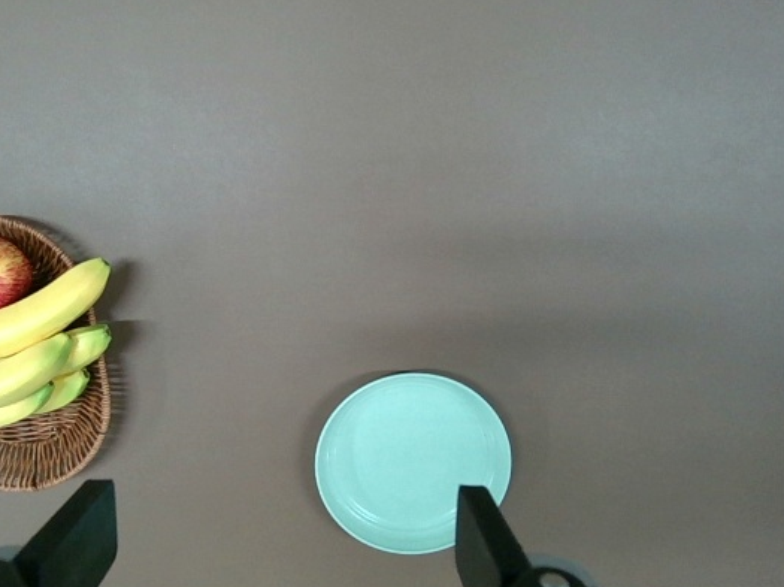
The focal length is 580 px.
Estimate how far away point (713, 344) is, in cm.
58.7
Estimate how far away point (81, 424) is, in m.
0.59
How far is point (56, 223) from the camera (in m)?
0.57
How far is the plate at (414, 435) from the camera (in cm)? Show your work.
True size ≈ 19.9 cm
Edge pixels: (341, 524), (481, 397)
Apparent size = sqrt((481 - 341)^2 + (524 - 397)^2) = 189 px
Distance from the camera = focal length * true size / apparent size = 580 * 19.9 / 189 = 61.1 cm
